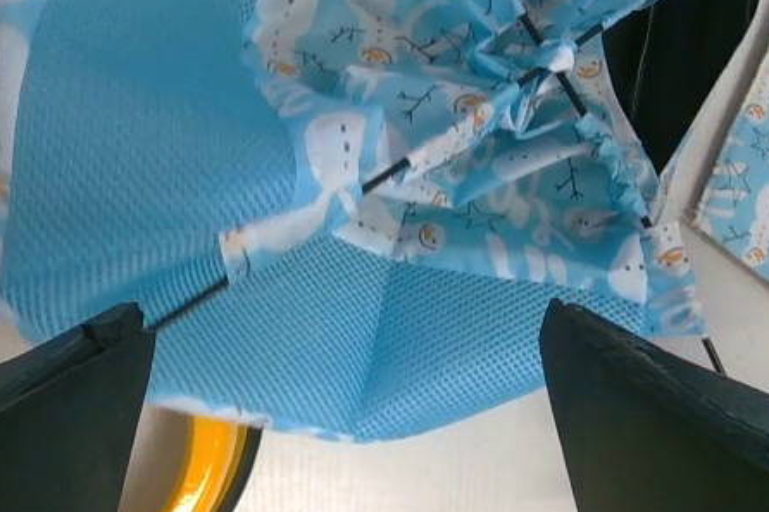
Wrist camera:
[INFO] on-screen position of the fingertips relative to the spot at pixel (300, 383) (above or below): above
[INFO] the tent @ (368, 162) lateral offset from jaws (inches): 0.3 right
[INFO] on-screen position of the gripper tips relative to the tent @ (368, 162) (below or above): below
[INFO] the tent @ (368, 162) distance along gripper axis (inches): 4.4
